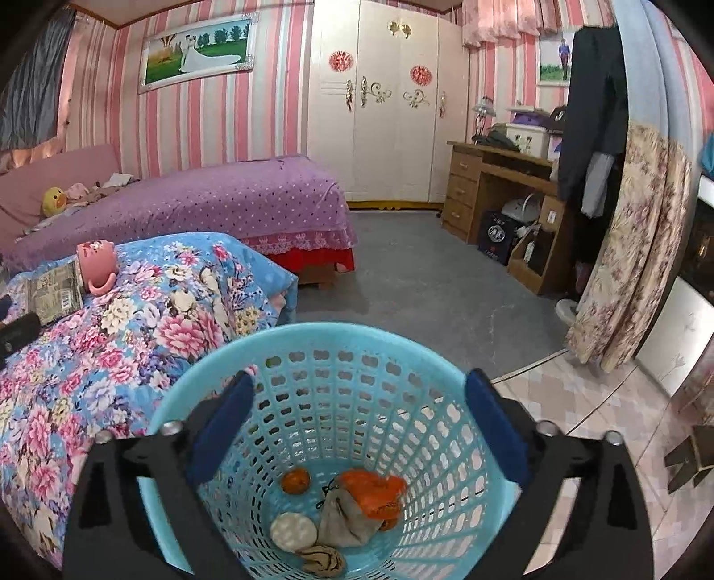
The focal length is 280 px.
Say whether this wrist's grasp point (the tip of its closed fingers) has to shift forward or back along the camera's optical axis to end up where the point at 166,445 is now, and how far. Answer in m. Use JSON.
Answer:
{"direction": "back", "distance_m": 0.074}

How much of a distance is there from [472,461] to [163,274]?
419mm

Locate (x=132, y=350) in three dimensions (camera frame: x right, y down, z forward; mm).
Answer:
(-222, 57, 200)

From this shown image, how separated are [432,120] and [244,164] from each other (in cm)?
175.8

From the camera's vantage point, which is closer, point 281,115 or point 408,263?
point 408,263

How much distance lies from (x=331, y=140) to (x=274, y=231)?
5.037 ft

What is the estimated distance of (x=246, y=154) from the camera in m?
2.462

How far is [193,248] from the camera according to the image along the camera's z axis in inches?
15.23

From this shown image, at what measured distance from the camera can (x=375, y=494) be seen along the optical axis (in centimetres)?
26.3

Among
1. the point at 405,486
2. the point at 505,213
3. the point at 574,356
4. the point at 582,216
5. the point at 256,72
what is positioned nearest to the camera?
the point at 405,486

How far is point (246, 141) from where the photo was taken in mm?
2390

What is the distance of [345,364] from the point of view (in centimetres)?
25.9

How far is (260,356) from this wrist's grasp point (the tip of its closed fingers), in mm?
137

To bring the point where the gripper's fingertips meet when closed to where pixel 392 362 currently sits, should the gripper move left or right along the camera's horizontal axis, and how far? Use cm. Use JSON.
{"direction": "right", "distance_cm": 3.0}

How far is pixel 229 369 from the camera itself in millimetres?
210

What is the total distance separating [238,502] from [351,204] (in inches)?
97.26

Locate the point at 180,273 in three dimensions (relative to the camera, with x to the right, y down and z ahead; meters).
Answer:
(-0.246, -0.027, 0.326)

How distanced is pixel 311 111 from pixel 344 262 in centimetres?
163.4

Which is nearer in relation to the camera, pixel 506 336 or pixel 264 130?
pixel 506 336

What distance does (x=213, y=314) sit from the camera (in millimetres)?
307

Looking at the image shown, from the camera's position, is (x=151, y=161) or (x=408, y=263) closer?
(x=408, y=263)

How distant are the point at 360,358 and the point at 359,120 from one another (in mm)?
2390

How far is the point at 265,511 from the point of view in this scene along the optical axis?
0.250 m

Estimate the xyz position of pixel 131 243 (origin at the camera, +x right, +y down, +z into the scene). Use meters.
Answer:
(-0.451, -0.099, 0.404)

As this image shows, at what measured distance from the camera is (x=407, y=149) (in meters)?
2.299

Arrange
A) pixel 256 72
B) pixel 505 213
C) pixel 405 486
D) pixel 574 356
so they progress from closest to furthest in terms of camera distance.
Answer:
1. pixel 405 486
2. pixel 574 356
3. pixel 505 213
4. pixel 256 72

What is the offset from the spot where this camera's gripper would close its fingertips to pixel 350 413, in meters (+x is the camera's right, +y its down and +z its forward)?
(-0.009, 0.098, 0.157)
